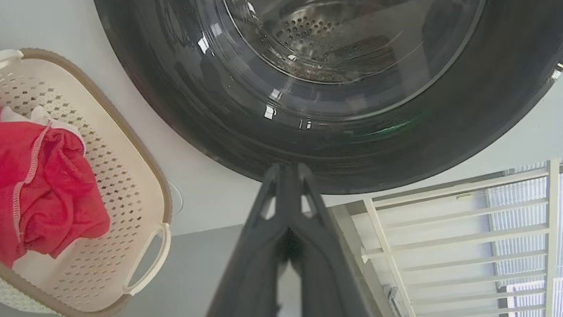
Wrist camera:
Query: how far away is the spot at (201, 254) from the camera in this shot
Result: 83.2 centimeters
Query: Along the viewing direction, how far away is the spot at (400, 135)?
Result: 40.8 centimeters
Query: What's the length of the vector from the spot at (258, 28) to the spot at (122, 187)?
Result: 33.4 centimeters
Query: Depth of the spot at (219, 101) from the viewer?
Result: 41.5 centimeters
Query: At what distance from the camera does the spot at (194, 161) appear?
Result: 53.0 centimeters
